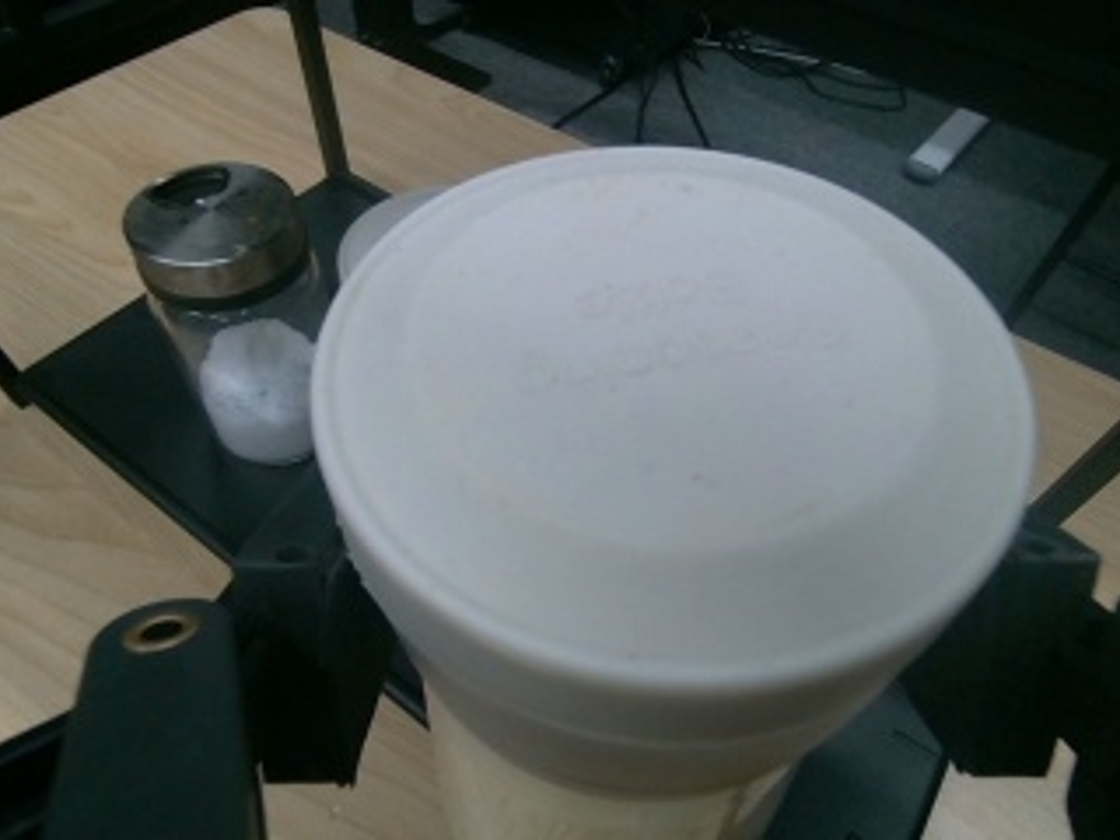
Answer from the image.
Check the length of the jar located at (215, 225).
Maybe 11 centimetres.
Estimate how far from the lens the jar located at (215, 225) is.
It's about 23 centimetres away.
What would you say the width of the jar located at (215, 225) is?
Roughly 5 centimetres.
